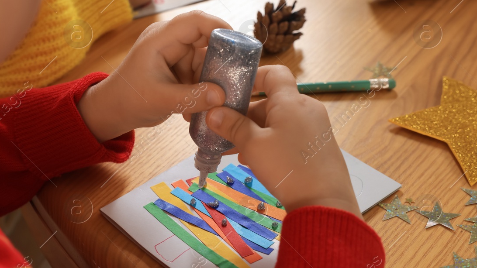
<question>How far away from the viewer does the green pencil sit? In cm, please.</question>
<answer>Approximately 54 cm</answer>
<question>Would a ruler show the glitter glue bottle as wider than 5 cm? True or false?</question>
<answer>False</answer>
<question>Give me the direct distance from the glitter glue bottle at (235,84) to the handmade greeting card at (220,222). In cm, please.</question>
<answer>Approximately 9 cm</answer>
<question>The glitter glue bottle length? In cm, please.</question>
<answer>Approximately 9 cm</answer>
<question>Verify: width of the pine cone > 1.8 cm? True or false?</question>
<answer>True</answer>
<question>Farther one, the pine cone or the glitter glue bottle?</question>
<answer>The pine cone</answer>
